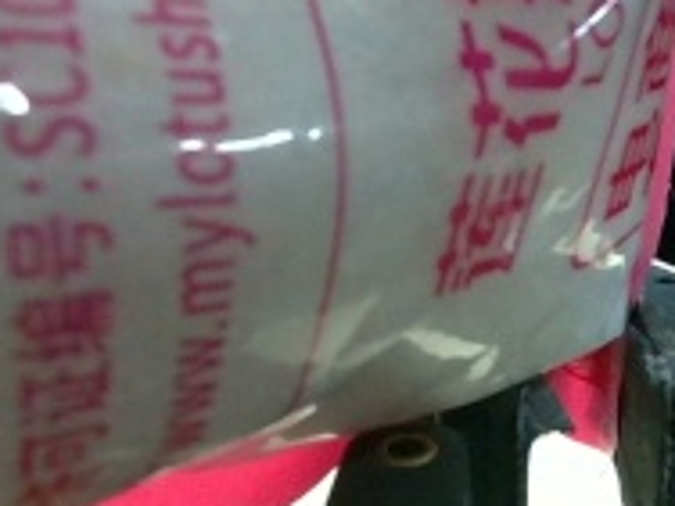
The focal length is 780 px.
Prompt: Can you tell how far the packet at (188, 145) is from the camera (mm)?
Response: 51 mm

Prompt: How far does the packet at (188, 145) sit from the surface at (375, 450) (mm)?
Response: 36 mm

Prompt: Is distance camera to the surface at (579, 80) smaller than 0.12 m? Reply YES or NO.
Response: YES

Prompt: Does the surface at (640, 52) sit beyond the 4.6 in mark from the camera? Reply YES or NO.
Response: NO

